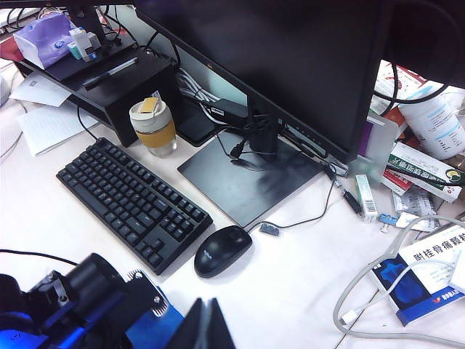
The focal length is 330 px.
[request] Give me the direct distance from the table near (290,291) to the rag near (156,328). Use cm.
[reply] The distance is about 21.4 cm.
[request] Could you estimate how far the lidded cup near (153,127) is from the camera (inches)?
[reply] Maybe 27.2 in.
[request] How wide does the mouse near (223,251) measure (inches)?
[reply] Close to 2.5 in.
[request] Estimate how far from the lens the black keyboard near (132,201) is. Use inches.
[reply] 25.5 in, roughly.
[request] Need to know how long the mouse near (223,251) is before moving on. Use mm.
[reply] around 109 mm
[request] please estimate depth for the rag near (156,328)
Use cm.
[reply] 49.7 cm or so.
